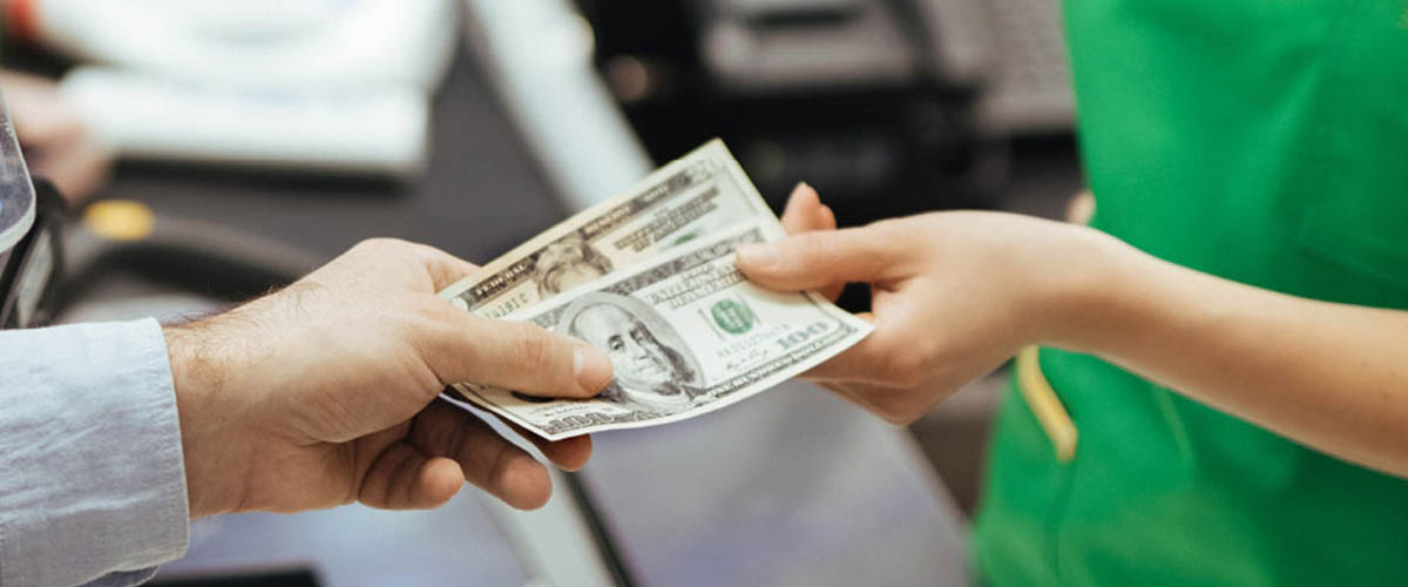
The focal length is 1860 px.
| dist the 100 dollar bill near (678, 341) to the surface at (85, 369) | 0.224m |
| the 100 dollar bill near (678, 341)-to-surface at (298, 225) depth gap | 0.334m |
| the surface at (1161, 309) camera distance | 0.670m |
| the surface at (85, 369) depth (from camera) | 0.632m |
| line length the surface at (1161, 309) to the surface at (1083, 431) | 0.117m |
